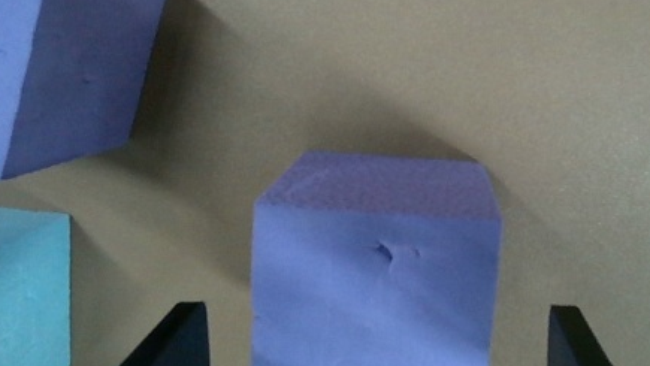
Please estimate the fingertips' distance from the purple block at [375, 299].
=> Estimated at 3.0 centimetres.
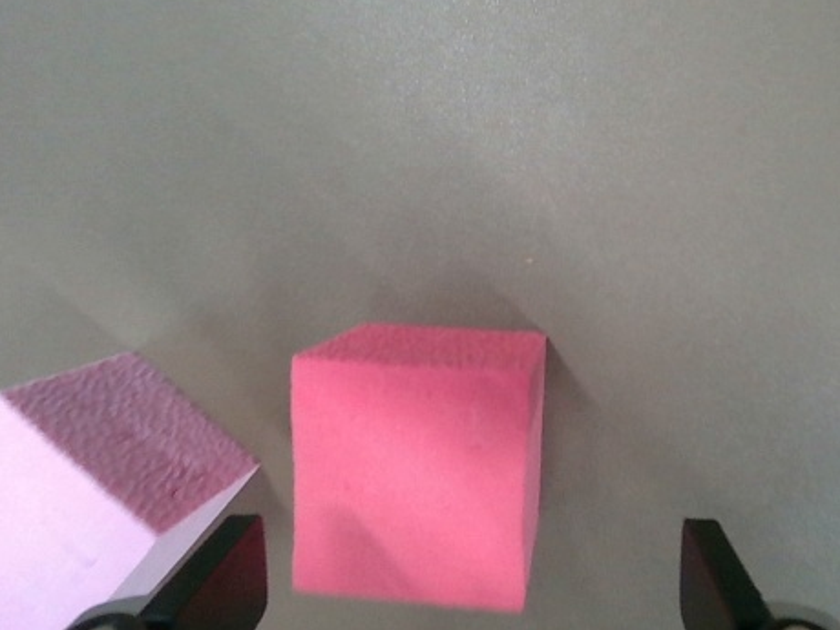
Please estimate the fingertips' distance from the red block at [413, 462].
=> Estimated at 2.7 centimetres.
